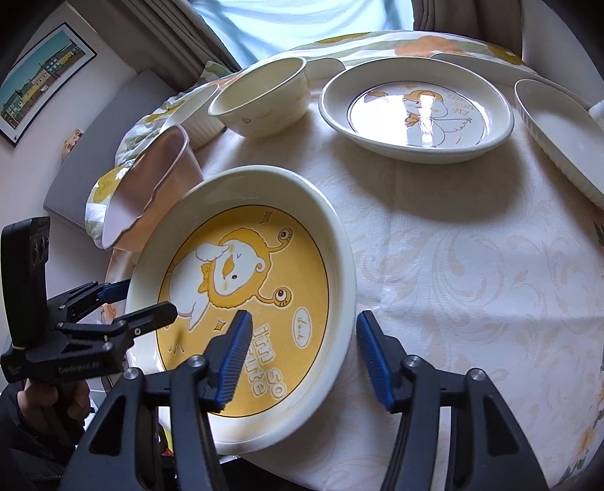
Input: How far off is the spot at pixel [199, 147] from whoever took this picture?
a. 0.277 m
b. 1.257 m
c. 0.590 m
d. 2.676 m
Output: a
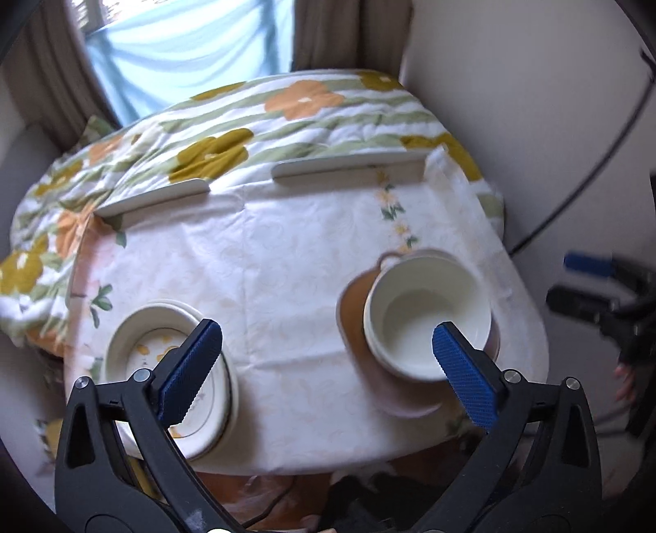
Input: How far off is the spot at pixel [161, 334] from whoever took this picture?
a. 0.240 m
b. 0.374 m
c. 0.154 m
Output: a
